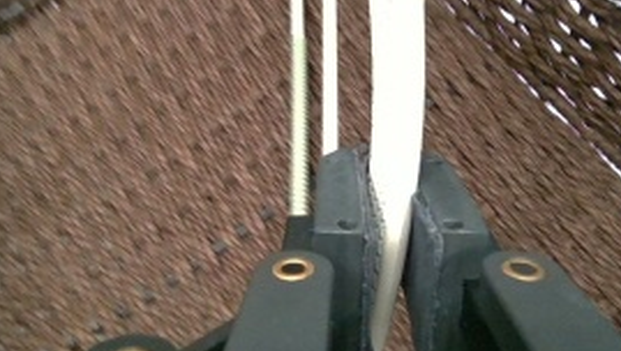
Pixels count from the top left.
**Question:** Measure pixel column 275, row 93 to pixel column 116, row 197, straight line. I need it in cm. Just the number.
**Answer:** 8.7

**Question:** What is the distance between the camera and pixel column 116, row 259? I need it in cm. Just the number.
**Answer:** 22.3

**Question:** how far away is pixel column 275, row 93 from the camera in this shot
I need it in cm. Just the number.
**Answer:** 23.3

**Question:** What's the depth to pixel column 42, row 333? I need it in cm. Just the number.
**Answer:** 21.8

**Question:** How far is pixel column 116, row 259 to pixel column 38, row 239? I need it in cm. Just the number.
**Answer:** 4.2

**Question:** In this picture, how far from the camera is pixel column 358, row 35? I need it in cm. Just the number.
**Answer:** 23.4

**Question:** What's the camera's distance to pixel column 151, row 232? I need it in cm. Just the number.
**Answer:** 22.4

